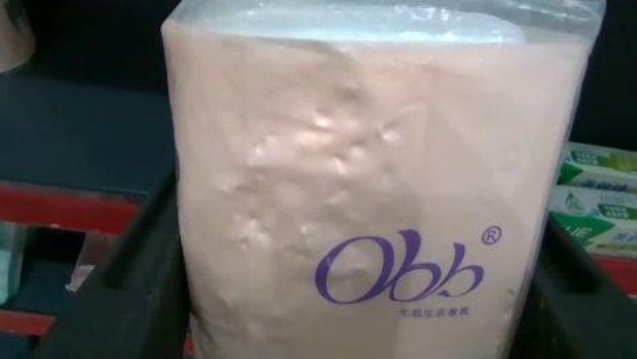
What's the camera depth reading for point <133, 198>? Tell me briefly. -> Close to 417 mm.
Are the camera and point <144, 42> more than 1100 mm apart? -> No
Depth to point <67, 14>, please. Answer in a sentence. -> The camera is 518 mm from point <67, 14>.
Which is at less depth: point <615, 268> or point <7, 280>? Tell me briefly. -> point <615, 268>
the depth at point <141, 28>? Tell me briefly. -> 522 mm.
How far away from the viewer does point <623, 251> sit? Tell me briefly. -> Roughly 440 mm from the viewpoint.
